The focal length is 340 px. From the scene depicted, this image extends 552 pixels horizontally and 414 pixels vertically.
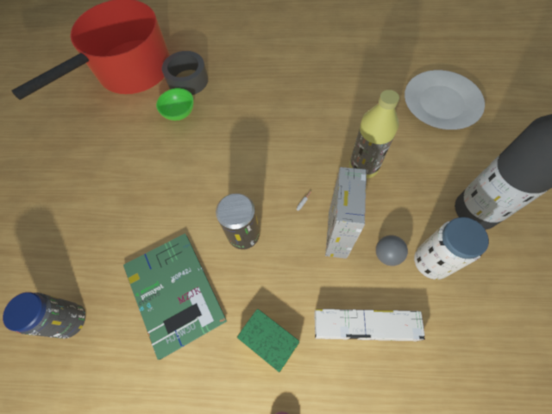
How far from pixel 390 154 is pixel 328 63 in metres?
0.31

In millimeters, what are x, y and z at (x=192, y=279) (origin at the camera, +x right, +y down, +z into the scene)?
(-155, 136, 628)

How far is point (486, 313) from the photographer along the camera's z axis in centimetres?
59.5

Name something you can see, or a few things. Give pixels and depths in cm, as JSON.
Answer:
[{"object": "bottle", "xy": [375, 134], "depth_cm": 58.9}, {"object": "ball", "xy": [392, 250], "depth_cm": 59.4}, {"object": "box", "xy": [368, 324], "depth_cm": 55.9}]

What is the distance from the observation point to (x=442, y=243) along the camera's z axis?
1.726ft

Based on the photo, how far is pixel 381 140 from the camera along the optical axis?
23.50 inches

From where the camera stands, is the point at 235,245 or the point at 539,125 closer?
the point at 539,125

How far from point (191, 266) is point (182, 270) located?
0.058 feet

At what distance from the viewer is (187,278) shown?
0.63 m

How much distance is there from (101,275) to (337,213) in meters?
0.47

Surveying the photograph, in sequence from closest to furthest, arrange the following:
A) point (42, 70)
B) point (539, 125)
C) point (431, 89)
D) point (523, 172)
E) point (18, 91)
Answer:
point (539, 125)
point (523, 172)
point (18, 91)
point (431, 89)
point (42, 70)

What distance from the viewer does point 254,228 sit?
1.960ft

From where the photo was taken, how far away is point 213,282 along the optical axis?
0.64 metres

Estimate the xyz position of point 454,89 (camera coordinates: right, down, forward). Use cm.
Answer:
(42.9, -28.2, 80.7)

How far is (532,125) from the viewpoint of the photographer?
0.47 meters

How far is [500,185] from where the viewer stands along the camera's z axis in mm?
543

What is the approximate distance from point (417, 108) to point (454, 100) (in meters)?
0.10

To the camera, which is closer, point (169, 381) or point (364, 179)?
point (364, 179)
